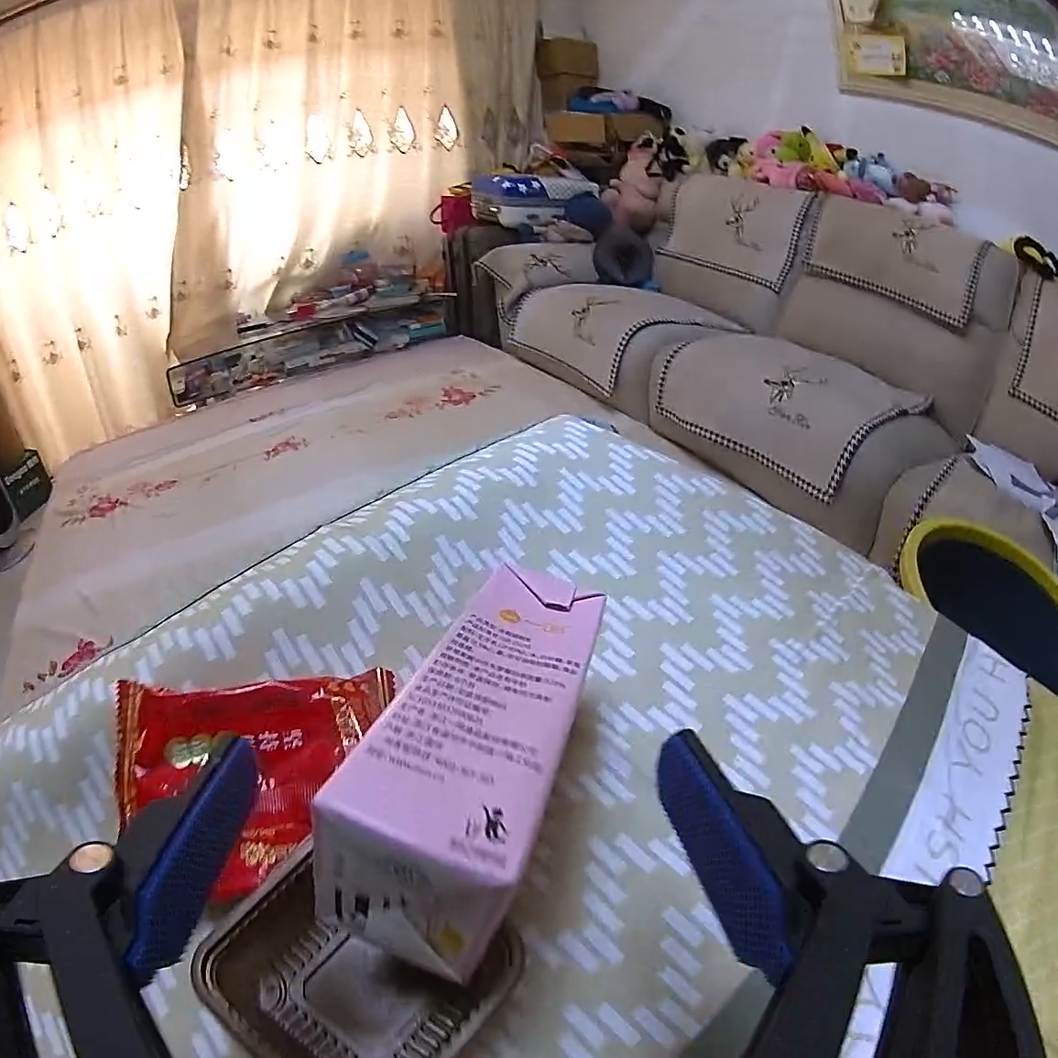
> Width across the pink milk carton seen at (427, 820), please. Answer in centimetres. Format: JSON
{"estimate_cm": 3.6}
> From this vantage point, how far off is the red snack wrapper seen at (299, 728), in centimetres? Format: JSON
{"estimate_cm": 17.2}
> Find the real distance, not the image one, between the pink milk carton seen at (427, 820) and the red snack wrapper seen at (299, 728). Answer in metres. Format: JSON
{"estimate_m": 0.092}
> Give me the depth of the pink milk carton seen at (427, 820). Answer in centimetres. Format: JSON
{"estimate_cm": 9.1}
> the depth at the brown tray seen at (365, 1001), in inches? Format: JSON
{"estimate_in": 4.7}
